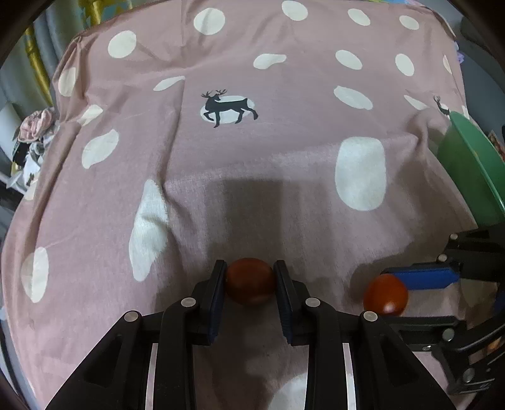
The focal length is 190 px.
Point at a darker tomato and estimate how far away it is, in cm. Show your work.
Location: (250, 281)
Endpoints: (250, 257), (250, 305)
Size in the image = 305 - 257 = 48 px
Actual size ~ 2.7 cm
Distance = focal length * actual size / size in the image = 190 * 2.7 / 48 = 10.7 cm
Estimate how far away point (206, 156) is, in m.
0.160
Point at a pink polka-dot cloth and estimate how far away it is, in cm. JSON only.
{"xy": [284, 158], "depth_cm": 13.5}
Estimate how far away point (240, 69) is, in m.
0.285
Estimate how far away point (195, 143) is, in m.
0.174
